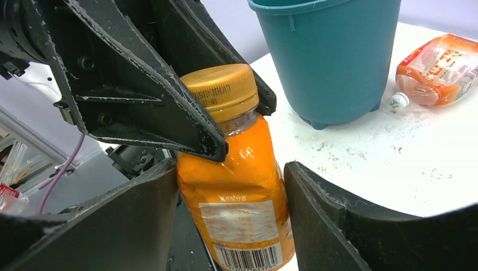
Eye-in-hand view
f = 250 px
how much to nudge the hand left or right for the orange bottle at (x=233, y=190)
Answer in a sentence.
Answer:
Laterally, the orange bottle at (x=233, y=190) lies away from the gripper tips by 0.001 meters to the right.
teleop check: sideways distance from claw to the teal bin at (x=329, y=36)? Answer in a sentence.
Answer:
The lateral shift required before the jaws line up with the teal bin at (x=329, y=36) is 0.134 meters to the right.
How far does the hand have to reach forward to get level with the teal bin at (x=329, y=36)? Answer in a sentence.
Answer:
The teal bin at (x=329, y=36) lies ahead of the gripper tips, along the gripper axis, by 0.245 meters.
